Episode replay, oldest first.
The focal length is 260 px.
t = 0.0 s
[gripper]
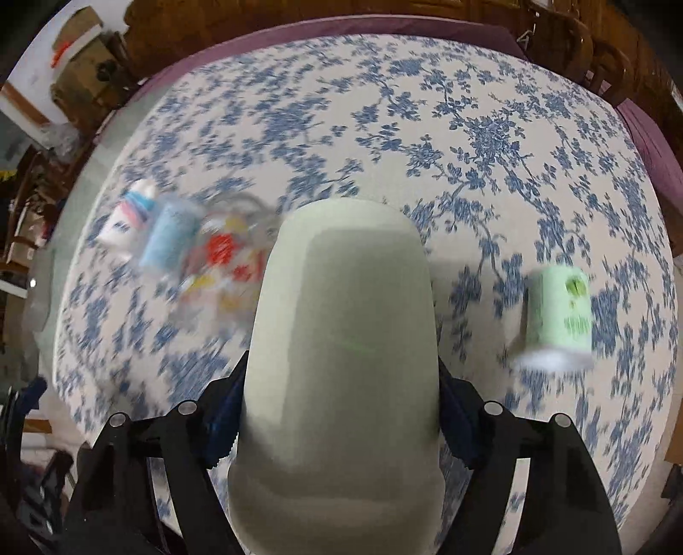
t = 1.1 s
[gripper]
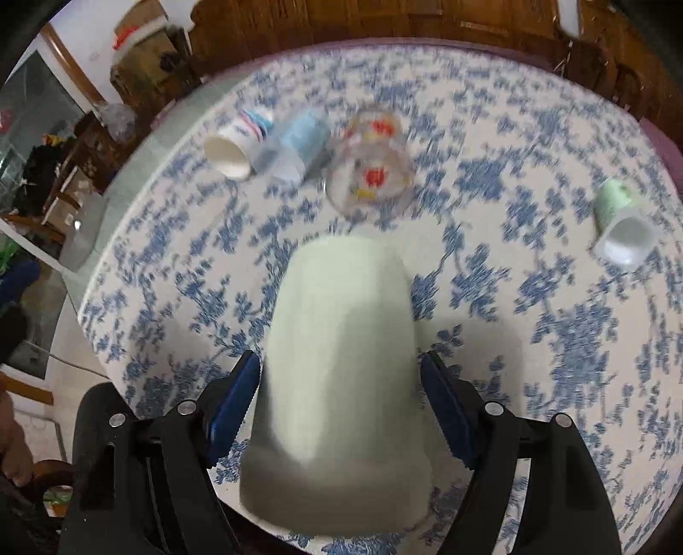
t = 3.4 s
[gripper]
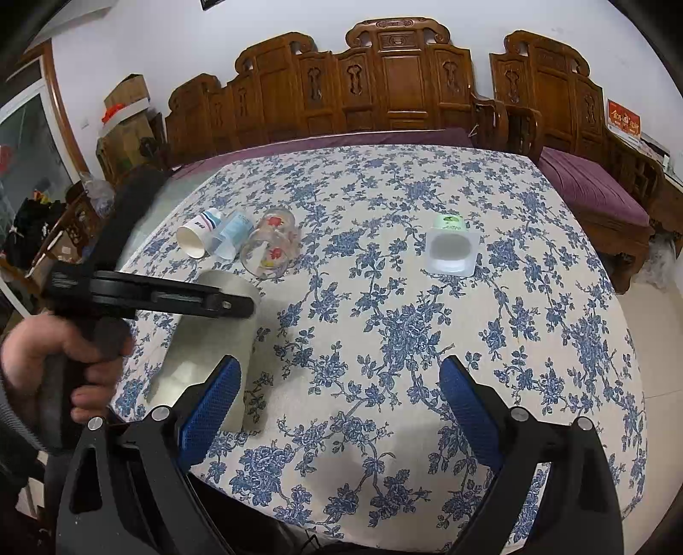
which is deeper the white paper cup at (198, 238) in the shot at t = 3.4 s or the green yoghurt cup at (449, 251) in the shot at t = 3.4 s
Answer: The white paper cup.
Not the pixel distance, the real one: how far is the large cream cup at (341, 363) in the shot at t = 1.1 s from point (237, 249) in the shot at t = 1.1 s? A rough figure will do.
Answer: Roughly 181 mm in a straight line.
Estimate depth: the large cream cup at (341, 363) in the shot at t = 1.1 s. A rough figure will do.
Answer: 100 mm.
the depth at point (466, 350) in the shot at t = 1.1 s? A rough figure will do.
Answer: Maybe 155 mm.
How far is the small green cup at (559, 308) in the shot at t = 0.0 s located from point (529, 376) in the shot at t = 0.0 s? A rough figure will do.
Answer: About 64 mm, straight-line.
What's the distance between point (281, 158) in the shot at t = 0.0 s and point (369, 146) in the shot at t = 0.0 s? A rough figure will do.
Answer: Around 90 mm.
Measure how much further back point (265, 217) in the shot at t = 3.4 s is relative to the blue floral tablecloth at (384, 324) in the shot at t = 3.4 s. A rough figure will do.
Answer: Around 85 mm, I think.
